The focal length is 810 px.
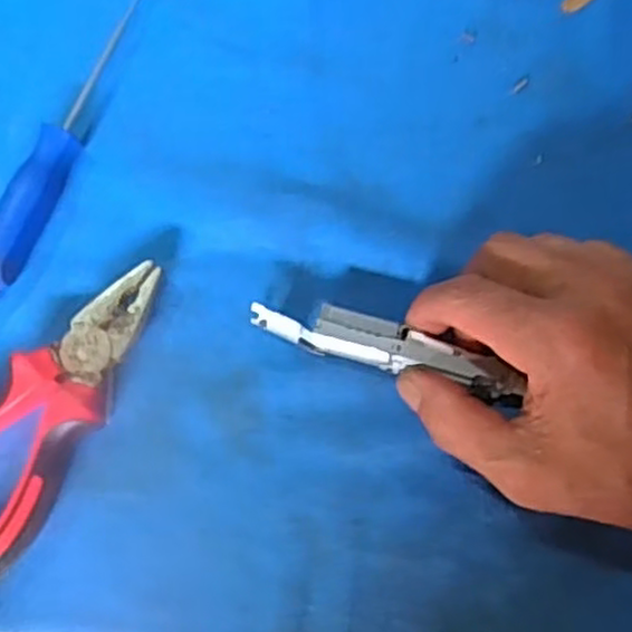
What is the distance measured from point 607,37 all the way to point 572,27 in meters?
0.02

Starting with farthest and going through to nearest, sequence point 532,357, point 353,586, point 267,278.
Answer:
point 267,278 > point 353,586 > point 532,357

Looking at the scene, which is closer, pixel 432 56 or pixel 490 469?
pixel 490 469

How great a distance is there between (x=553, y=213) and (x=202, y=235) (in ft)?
0.52

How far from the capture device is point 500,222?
36.2 centimetres

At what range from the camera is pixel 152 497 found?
0.34 meters

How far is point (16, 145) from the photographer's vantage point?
0.39m

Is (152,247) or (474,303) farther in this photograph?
(152,247)

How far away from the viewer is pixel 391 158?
0.38 metres

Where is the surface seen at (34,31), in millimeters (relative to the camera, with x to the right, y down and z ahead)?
(-134, -135, 401)

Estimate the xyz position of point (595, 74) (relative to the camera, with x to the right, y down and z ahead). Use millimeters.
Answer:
(133, -115, 385)

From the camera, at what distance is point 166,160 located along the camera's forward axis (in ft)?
1.25

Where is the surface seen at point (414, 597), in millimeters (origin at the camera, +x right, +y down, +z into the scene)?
(40, 113, 321)

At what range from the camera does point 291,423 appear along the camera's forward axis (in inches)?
13.44

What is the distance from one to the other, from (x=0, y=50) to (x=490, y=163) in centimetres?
23.8

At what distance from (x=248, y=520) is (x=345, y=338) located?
0.279ft

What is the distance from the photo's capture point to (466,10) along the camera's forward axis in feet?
1.29

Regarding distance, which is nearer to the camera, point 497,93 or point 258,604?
point 258,604

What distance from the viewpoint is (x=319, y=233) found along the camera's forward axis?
14.44 inches

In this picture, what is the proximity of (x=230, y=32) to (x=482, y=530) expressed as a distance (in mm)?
260

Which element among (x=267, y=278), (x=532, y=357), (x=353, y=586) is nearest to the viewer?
(x=532, y=357)

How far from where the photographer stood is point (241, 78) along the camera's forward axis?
0.39 metres

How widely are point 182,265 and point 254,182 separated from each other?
0.05 meters
